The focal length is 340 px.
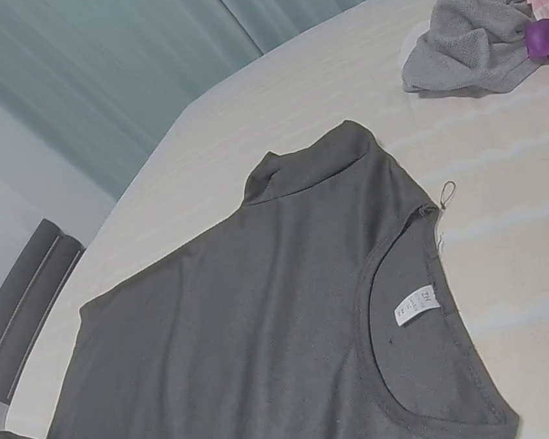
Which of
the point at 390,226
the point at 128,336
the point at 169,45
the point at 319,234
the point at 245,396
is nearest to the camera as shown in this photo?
the point at 245,396

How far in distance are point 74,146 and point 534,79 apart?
2.816 meters

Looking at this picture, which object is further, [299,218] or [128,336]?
[128,336]

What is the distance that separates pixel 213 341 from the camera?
310 millimetres

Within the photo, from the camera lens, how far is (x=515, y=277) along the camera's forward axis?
183 mm

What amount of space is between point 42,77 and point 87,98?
0.362 meters

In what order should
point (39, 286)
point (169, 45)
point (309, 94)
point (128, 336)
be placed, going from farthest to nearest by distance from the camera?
point (39, 286) → point (169, 45) → point (309, 94) → point (128, 336)

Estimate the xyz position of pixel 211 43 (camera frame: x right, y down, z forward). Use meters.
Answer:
(-0.315, -0.876, 1.672)

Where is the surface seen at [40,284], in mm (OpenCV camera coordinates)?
(-1547, 330, 1986)

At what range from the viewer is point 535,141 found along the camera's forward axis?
0.817 feet

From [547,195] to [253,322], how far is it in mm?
263

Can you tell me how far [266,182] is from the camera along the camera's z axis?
45.0 cm

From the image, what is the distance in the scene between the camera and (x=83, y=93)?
207.1 centimetres

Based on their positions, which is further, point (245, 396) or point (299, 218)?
point (299, 218)

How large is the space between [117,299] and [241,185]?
0.900 feet

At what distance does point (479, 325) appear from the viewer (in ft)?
0.574

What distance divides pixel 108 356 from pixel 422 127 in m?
0.494

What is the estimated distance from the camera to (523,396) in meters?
0.131

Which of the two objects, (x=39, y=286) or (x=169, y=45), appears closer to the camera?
(x=169, y=45)

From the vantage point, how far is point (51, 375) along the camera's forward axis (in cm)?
55.8

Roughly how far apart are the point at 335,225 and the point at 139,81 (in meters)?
1.987

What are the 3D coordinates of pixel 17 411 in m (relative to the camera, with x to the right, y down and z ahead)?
(-0.618, 0.389, 0.596)

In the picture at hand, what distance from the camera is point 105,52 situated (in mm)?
1824
